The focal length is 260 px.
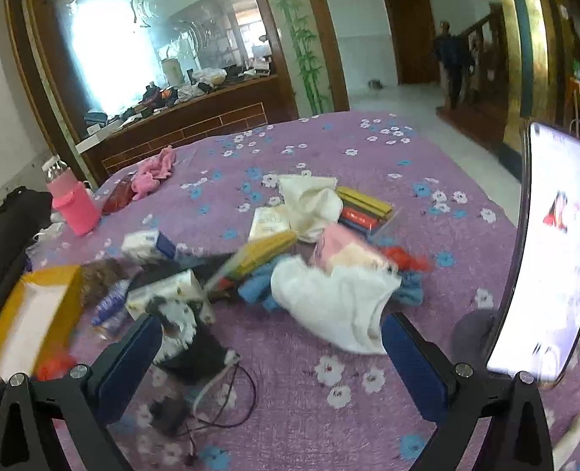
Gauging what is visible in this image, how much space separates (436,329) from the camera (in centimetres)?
18.5

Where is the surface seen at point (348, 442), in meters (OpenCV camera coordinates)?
(0.044, 0.142, 0.136)

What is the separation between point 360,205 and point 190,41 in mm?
1307

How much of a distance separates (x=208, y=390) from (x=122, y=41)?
5.490ft

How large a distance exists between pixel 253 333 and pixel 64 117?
1647mm

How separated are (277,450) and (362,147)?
47.1 cm

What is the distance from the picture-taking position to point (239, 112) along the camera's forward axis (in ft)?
3.561

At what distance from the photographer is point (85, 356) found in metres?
0.216

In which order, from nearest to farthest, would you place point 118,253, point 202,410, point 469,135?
point 202,410 → point 118,253 → point 469,135

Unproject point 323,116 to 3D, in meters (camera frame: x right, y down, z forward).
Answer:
(0.090, -0.301, 0.613)

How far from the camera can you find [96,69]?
101.2cm

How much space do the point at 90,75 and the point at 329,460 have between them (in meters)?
1.915

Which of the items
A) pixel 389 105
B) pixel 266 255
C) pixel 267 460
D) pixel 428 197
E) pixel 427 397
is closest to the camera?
pixel 427 397

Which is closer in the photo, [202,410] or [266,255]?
[202,410]

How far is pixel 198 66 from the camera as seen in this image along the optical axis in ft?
3.514

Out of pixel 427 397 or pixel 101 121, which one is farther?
pixel 101 121

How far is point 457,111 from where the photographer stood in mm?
2295

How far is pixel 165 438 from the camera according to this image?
0.148 meters

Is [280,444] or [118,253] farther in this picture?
[118,253]

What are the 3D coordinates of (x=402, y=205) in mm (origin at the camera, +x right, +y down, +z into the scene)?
(141, -38, 308)

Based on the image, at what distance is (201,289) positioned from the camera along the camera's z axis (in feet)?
0.730

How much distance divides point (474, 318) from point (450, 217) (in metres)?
0.133

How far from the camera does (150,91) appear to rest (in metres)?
1.038
